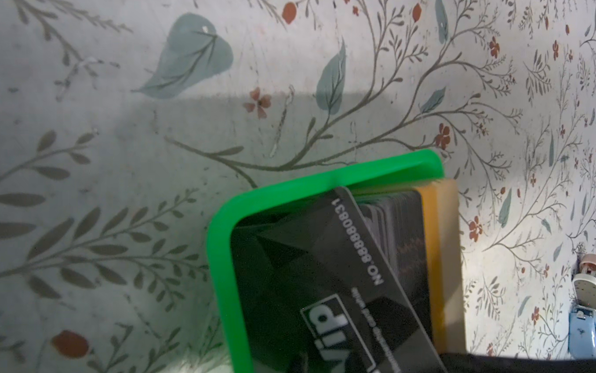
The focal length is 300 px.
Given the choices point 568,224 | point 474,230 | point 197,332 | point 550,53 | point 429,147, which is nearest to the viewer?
point 197,332

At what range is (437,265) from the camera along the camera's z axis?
0.347 ft

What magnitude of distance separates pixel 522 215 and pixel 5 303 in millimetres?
326

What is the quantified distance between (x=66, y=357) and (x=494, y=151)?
0.868 ft

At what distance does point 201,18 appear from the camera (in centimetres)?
10.6

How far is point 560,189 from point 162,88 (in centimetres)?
38.7

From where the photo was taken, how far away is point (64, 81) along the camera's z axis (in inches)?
3.48

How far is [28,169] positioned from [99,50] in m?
0.036

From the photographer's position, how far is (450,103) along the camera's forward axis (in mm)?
185

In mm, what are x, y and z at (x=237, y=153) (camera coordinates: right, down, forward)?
(-22, -11, 114)

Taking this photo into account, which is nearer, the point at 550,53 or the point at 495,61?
the point at 495,61

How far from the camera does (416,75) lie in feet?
0.546

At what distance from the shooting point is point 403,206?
96mm

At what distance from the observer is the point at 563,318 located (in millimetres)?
327

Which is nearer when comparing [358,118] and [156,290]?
[156,290]

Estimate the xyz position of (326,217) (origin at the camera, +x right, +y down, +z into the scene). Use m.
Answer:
(0.009, 0.009, 0.090)

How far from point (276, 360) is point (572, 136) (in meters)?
0.400

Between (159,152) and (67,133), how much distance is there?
2.3cm

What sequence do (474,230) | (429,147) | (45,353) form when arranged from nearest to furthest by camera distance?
(45,353) → (429,147) → (474,230)

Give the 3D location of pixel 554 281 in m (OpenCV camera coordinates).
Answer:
(0.291, 0.100, 0.304)

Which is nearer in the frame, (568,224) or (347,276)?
(347,276)

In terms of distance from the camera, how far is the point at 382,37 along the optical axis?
0.496 ft

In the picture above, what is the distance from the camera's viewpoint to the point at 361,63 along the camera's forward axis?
144mm
